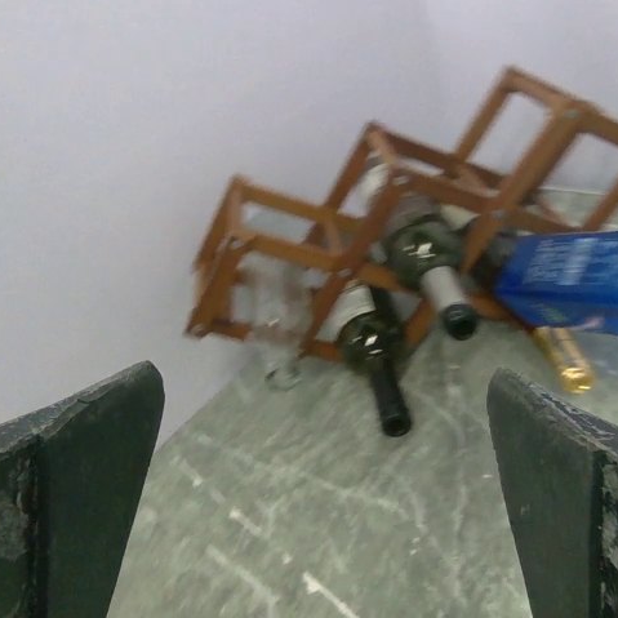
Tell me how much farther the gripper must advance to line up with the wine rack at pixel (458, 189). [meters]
0.329 meters.
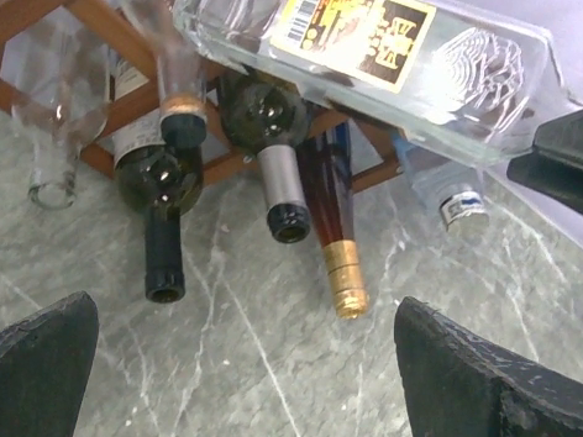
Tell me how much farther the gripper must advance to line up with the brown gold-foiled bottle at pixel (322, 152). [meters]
0.299 meters.
